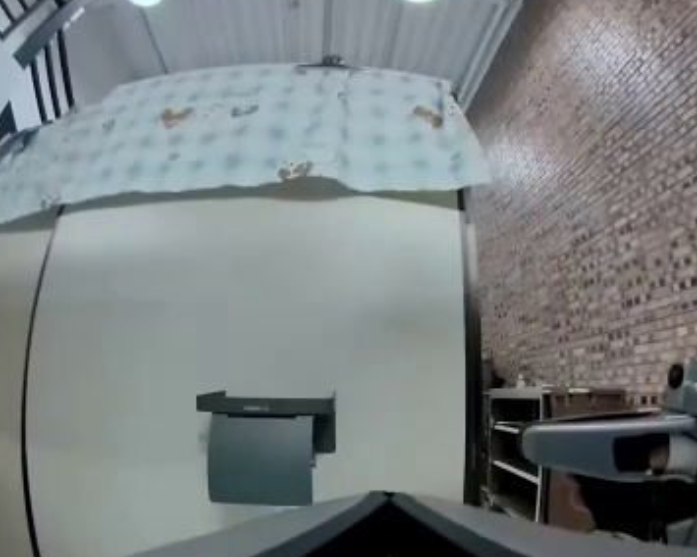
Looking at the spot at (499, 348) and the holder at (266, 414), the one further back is the spot at (499, 348).
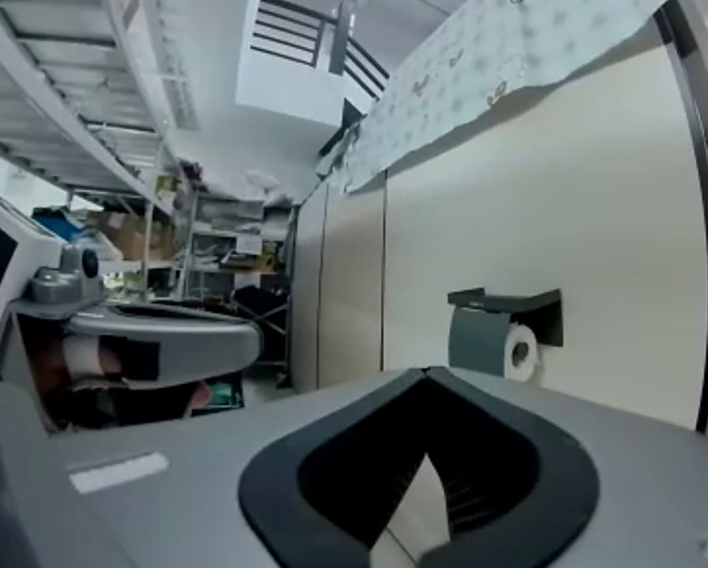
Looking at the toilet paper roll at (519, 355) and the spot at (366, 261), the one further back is the spot at (366, 261).
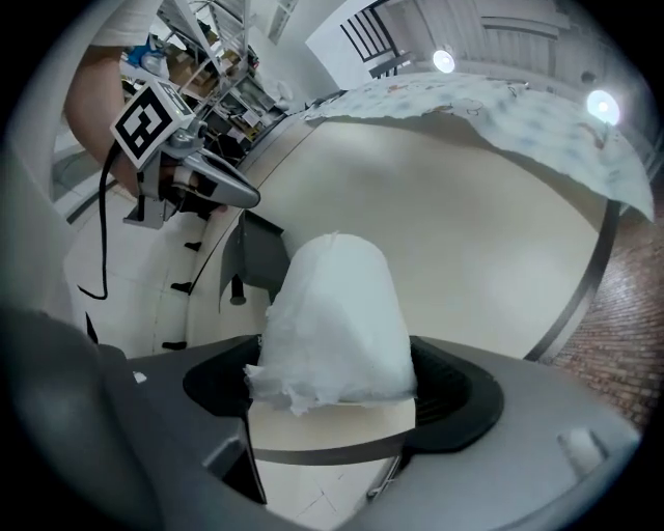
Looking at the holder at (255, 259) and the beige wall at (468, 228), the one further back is the holder.
